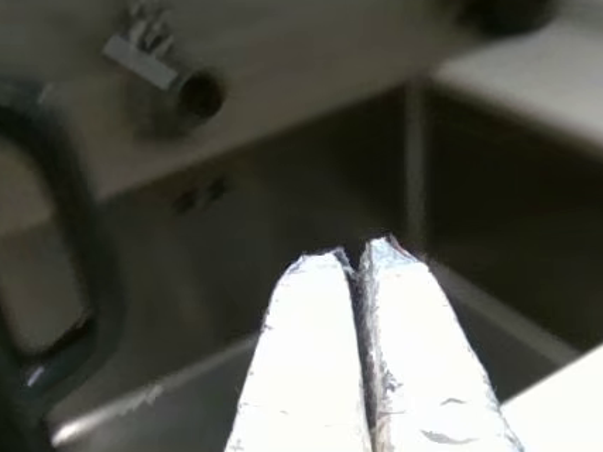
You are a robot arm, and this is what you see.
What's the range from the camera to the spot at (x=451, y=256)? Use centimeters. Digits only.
94.9
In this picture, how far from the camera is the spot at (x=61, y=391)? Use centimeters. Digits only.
41.2
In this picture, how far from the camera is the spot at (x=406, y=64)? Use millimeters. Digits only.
902
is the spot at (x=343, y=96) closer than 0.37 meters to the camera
No.
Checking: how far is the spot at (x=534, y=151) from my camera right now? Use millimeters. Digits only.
807
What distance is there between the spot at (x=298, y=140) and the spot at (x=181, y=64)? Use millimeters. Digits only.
135
